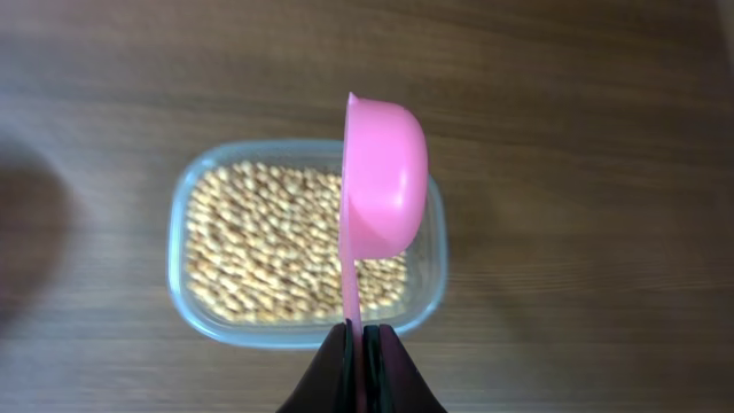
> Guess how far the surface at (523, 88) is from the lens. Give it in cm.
35.8 centimetres
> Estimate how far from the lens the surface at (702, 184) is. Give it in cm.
37.3 centimetres
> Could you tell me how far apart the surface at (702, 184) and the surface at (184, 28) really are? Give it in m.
0.513 metres
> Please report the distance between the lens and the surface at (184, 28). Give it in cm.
30.7 centimetres
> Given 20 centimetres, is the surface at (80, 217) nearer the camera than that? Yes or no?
no
